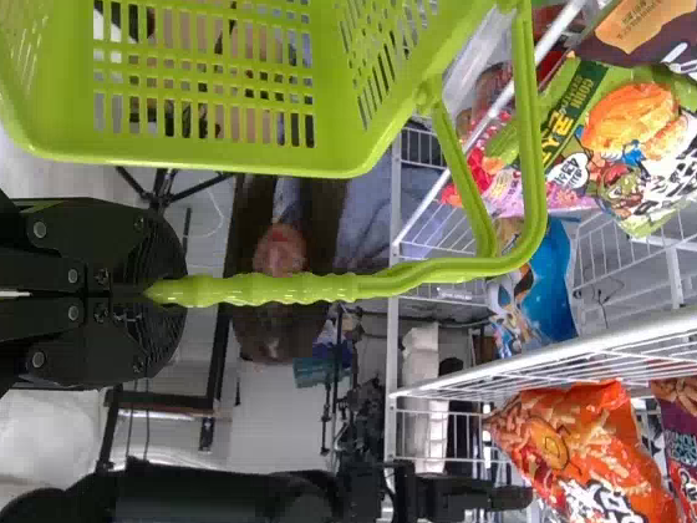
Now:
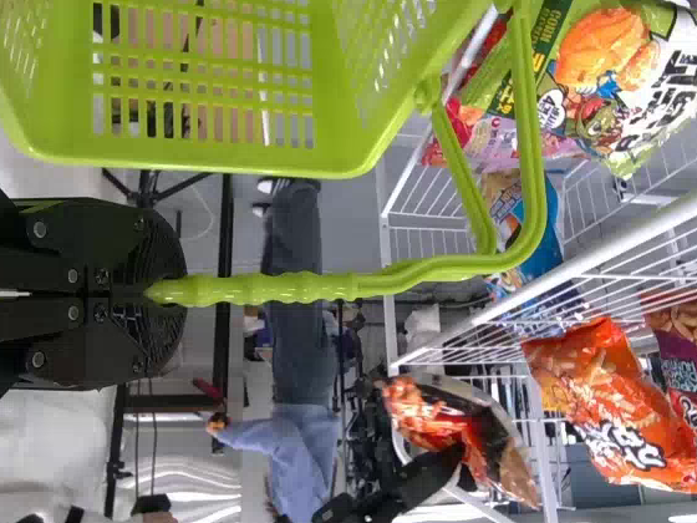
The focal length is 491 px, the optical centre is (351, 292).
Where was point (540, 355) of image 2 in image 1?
[540, 404]
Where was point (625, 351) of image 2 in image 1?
[628, 416]
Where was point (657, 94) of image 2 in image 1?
[681, 165]
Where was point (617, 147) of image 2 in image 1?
[636, 211]
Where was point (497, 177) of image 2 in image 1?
[512, 221]
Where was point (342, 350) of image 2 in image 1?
[338, 359]
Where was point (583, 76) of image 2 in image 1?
[609, 143]
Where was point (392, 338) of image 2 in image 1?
[393, 368]
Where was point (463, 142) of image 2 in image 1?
[483, 187]
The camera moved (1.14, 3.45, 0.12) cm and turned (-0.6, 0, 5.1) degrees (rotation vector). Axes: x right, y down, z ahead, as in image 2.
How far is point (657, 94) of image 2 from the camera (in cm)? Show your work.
Match in image 1: (681, 165)
Lens distortion: small
Without the rotation = (681, 165) rotated by (0.6, 0, -5.1) degrees = (669, 131)
Disparity in y = 131 - 94 = 37 px
Pixels from centre = 131 - 292 = -161 px
Depth = (focal length · move down - pixels from centre · move ahead) / disparity = (491 · 3.45 - (-161) · 0.12) / 37 = (1693.95 - (-19.32)) / 37 = 1713.27 / 37 = 46.3 cm
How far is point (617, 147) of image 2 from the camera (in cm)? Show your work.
Match in image 1: (636, 211)
Lens distortion: small
Without the rotation = (636, 211) rotated by (0.6, 0, -5.1) degrees = (628, 181)
Disparity in y = 181 - 147 = 34 px
Pixels from centre = 181 - 292 = -111 px
Depth = (focal length · move down - pixels from centre · move ahead) / disparity = (491 · 3.45 - (-111) · 0.12) / 34 = (1693.95 - (-13.32)) / 34 = 1707.27 / 34 = 50.2 cm
